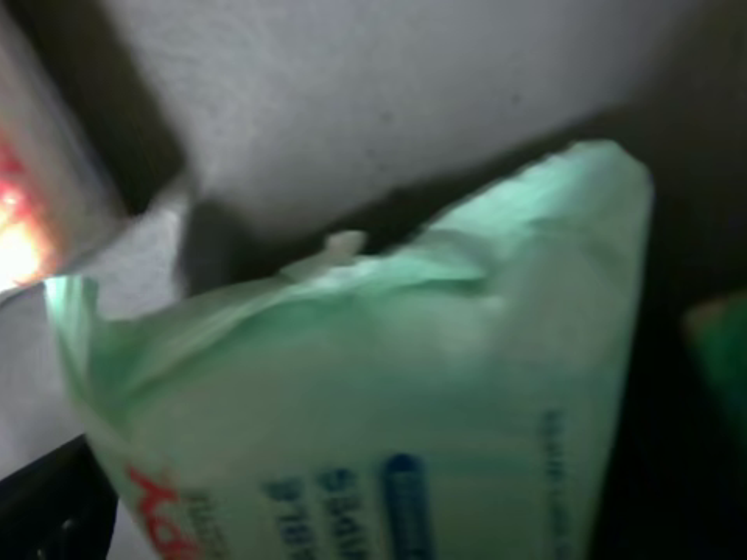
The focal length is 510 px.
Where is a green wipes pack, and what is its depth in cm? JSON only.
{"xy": [355, 411], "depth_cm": 5.6}
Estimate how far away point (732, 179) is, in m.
0.071
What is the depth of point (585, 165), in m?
0.062
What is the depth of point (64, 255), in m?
0.063
